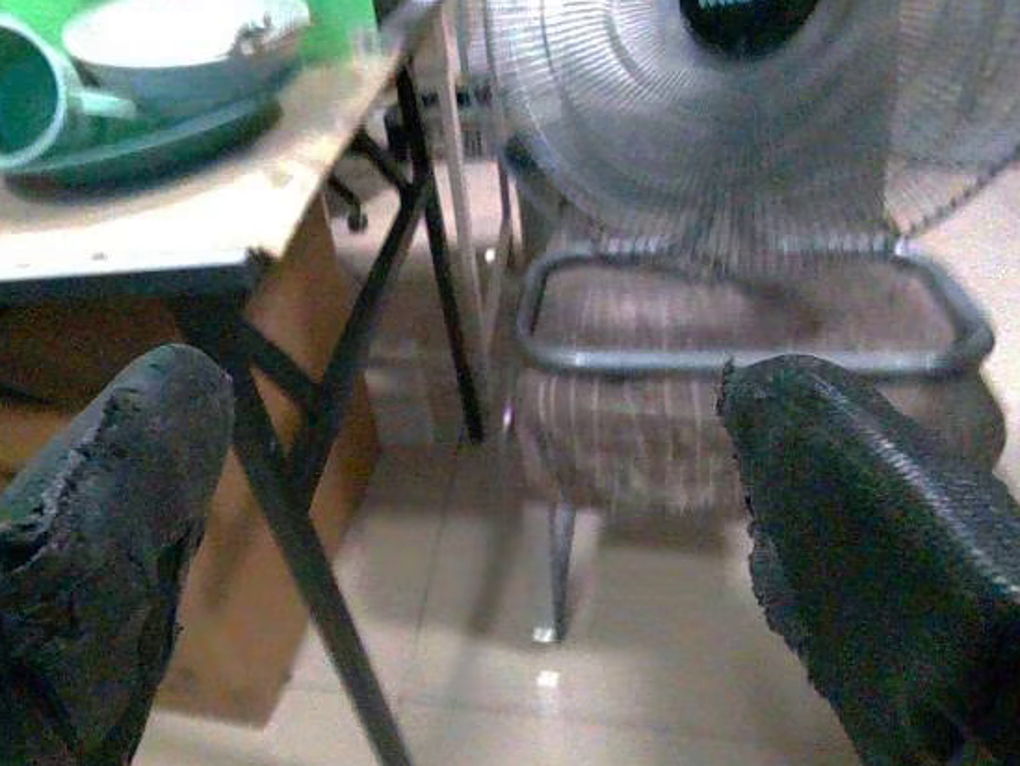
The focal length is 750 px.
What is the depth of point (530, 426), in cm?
66.6
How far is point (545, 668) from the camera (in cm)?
84.4
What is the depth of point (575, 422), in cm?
64.5
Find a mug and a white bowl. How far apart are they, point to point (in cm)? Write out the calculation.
Mug: pixel (8, 101), depth ≈ 46.5 cm
White bowl: pixel (231, 58), depth ≈ 44.4 cm
Gap across the image ≈ 14.5 cm
Depth gap = 46.5 − 44.4 = 2.1 cm
Straight-line distance = √(gap across the image² + depth gap²) = √(14.5² + 2.1²) = 14.7 cm
